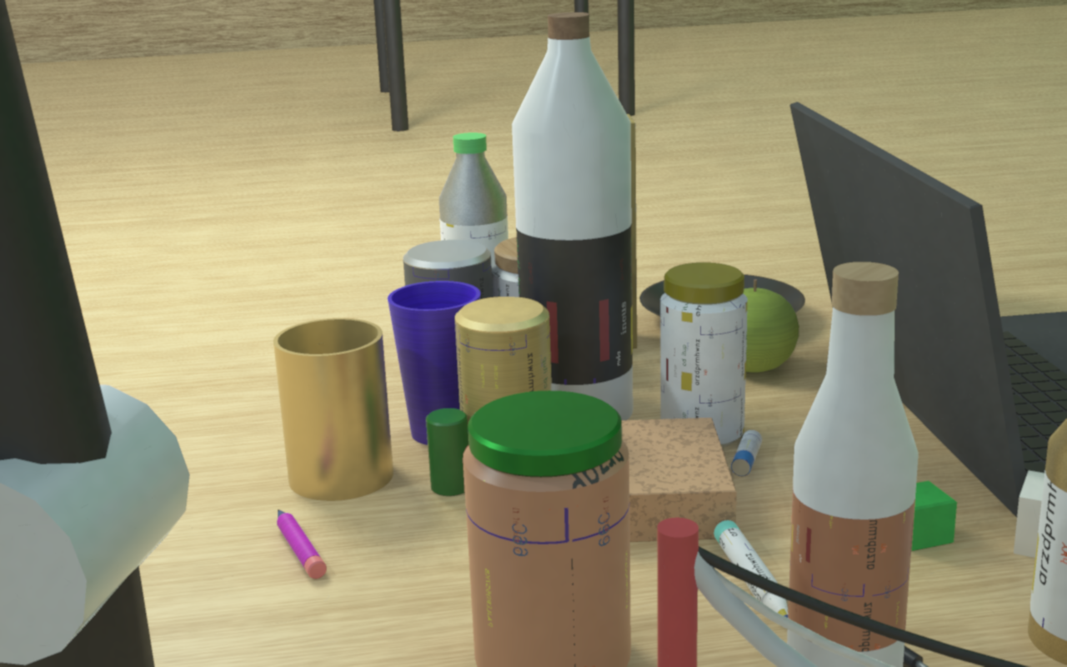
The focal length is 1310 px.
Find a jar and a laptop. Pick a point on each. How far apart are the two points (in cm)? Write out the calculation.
Jar: at (548, 532), depth ≈ 65.5 cm
Laptop: at (940, 305), depth ≈ 88.2 cm
Difference in the image plane ≈ 29.1 cm
Depth difference = 88.2 - 65.5 = 22.7 cm
Total distance = √(difference in the image plane² + depth difference²) = √(29.1² + 22.7²) = 36.9 cm
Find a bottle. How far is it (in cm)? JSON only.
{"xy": [854, 478], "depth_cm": 62.8}
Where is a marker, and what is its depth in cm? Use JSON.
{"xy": [301, 545], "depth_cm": 83.9}
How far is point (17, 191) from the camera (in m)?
0.494
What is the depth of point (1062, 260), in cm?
137.9
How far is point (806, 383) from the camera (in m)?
1.092
